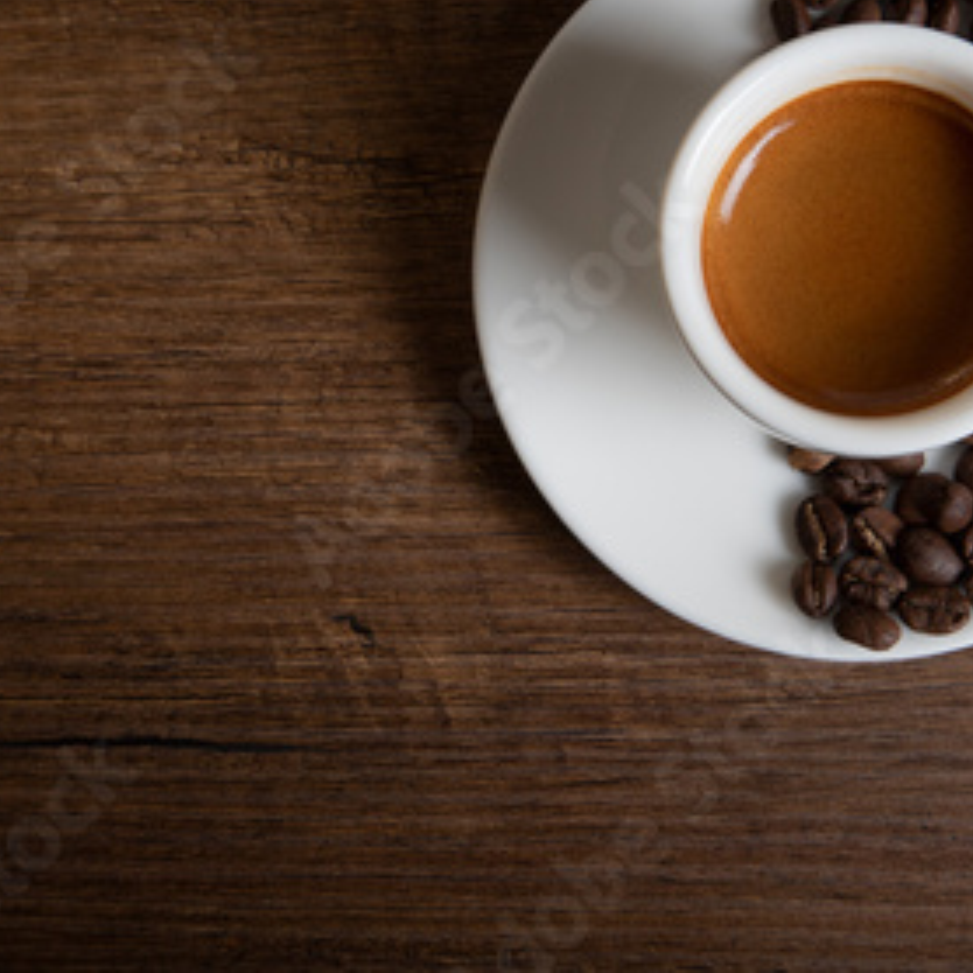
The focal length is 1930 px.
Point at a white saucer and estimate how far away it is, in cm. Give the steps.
Pixel: (617, 316)
Edges: (589, 1), (806, 652)
Span in the image = √((806 - 589)² + (652 - 1)²) = 686 px
Physical span ≈ 11.6 cm
Depth = focal length · physical span / span in the image = 1930 · 11.6 / 686 = 32.6 cm
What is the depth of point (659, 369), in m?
0.328
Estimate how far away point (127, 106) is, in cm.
36.2
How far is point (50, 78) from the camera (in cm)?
36.3
